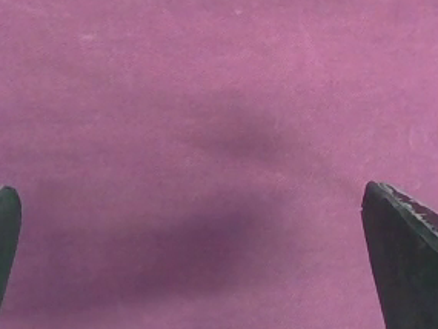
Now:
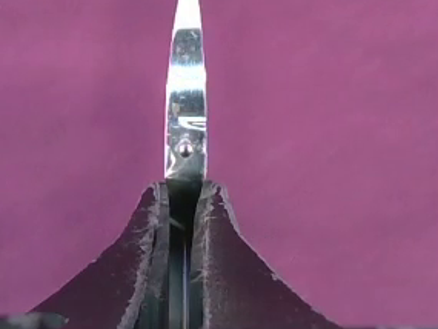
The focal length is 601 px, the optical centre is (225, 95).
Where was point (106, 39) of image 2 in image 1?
[271, 13]
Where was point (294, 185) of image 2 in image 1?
[434, 167]
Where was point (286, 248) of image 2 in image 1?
hidden
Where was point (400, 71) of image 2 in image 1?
out of view
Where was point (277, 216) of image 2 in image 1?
[418, 196]
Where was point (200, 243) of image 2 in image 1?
on the gripper
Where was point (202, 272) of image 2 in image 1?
on the gripper
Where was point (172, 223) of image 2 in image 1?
on the gripper
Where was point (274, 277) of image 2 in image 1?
on the gripper
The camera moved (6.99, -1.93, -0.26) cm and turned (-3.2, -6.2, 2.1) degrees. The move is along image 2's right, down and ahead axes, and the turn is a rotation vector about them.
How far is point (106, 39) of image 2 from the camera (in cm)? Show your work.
Same point in image 1: (271, 13)
Lens distortion: small
Corrected for the turn = (271, 13) rotated by (3.2, 6.2, -2.1) degrees = (334, -26)
Disparity in x = 334 - 106 = 228 px
Pixels from centre = 334 - 225 = 109 px
Depth = (focal length · move right - pixels from centre · move ahead) / disparity = (601 · 6.99 - 109 · (-0.26)) / 228 = (4200.99 - (-28.34)) / 228 = 4229.33 / 228 = 18.5 cm
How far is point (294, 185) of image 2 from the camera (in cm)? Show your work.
Same point in image 1: (434, 167)
Lens distortion: small
Corrected for the turn = (434, 167) rotated by (3.2, 6.2, -2.1) degrees = (511, 126)
Disparity in x = 511 - 294 = 217 px
Pixels from centre = 511 - 225 = 286 px
Depth = (focal length · move right - pixels from centre · move ahead) / disparity = (601 · 6.99 - 286 · (-0.26)) / 217 = (4200.99 - (-74.36)) / 217 = 4275.35 / 217 = 19.7 cm
